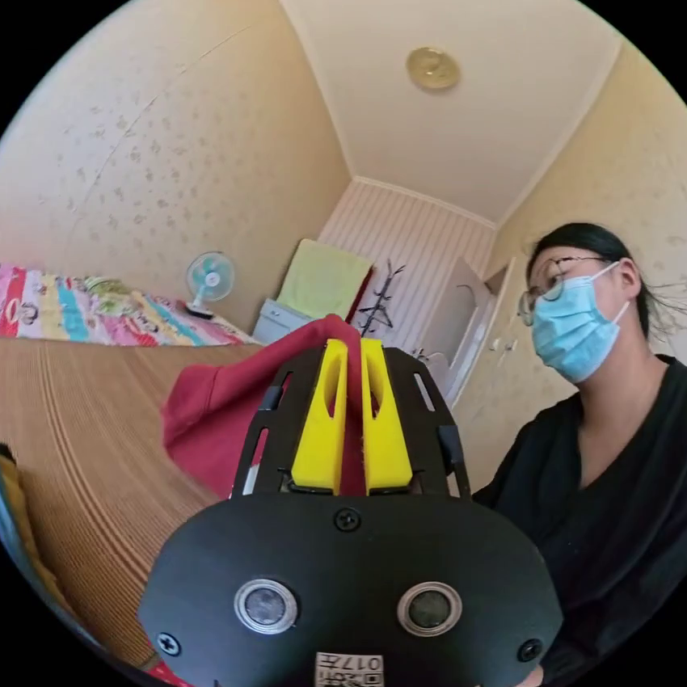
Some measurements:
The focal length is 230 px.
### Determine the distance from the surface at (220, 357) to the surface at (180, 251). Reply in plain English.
A straight line from the surface at (220, 357) to the surface at (180, 251) would be 121.1 centimeters long.

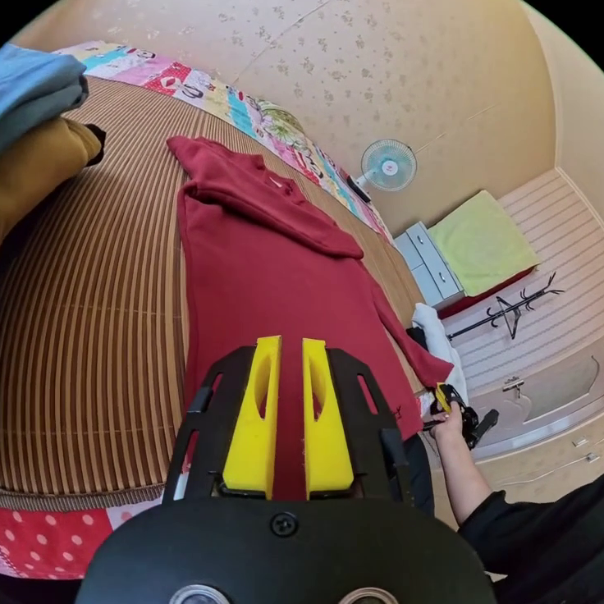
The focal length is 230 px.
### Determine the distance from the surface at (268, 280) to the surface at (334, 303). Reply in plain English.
A straight line from the surface at (268, 280) to the surface at (334, 303) would be 17.3 centimeters long.

